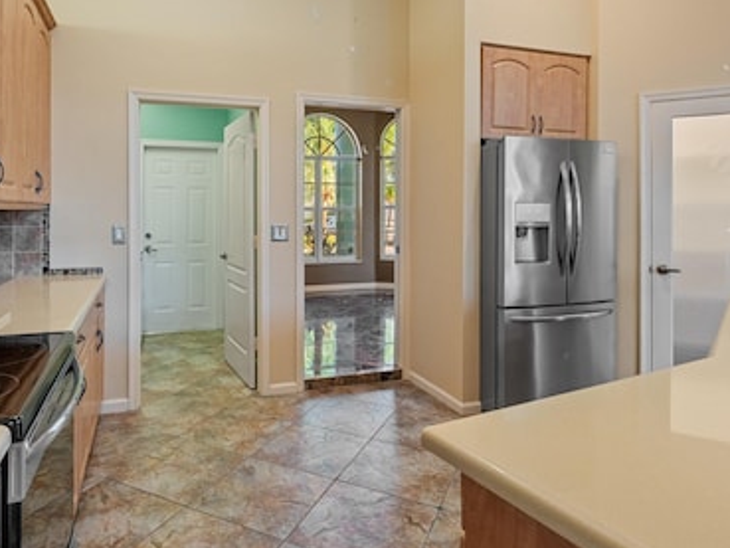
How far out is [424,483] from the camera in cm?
259

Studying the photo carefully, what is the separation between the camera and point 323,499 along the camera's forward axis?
2.39 meters

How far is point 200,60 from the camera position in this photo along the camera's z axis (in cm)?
312

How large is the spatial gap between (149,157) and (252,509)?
12.2 feet

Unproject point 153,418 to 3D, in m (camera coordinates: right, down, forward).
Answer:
(-1.32, 0.87, 3.12)

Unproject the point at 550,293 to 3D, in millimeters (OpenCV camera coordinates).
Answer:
(1120, 95, 3333)

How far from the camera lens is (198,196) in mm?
5010

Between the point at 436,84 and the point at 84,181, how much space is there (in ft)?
7.93

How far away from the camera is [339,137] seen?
23.9 ft

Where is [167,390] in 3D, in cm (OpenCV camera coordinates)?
(-143, 81, 359)

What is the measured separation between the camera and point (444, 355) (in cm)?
360

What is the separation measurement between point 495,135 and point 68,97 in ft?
8.93

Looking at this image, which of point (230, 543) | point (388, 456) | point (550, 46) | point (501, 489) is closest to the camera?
point (501, 489)

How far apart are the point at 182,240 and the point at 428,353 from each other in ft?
9.12

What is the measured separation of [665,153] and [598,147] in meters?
0.45

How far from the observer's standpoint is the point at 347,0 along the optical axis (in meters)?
3.49

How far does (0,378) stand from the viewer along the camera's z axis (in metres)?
1.19

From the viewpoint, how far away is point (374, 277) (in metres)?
7.86

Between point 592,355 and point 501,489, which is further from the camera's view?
point 592,355

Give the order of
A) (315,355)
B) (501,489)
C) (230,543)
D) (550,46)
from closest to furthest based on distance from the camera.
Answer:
(501,489) < (230,543) < (550,46) < (315,355)

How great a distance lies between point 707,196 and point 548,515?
3.37 metres

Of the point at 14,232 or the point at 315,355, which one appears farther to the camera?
the point at 315,355

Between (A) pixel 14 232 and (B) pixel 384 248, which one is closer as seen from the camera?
(A) pixel 14 232
